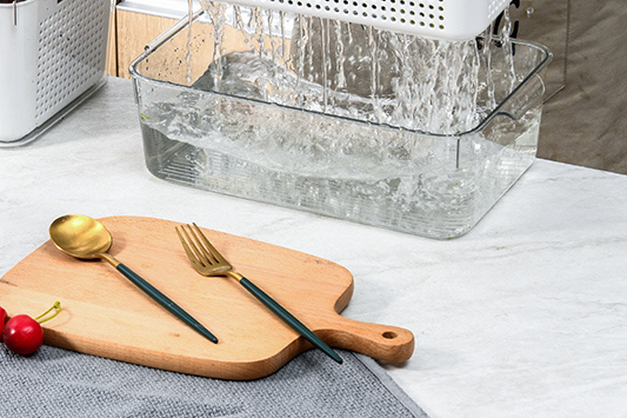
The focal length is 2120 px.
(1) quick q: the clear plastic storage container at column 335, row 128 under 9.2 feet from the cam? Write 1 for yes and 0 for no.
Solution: 1
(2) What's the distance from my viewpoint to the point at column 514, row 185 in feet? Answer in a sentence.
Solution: It's 5.4 feet away.
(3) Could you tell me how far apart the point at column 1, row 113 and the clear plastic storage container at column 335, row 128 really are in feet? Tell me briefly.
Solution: About 1.0 feet apart.
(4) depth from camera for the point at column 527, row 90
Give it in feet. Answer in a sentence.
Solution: It's roughly 5.3 feet from the lens.
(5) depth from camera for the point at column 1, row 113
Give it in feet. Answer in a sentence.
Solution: The point at column 1, row 113 sits about 5.7 feet away.
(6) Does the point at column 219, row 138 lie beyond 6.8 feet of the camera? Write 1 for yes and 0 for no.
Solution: 0
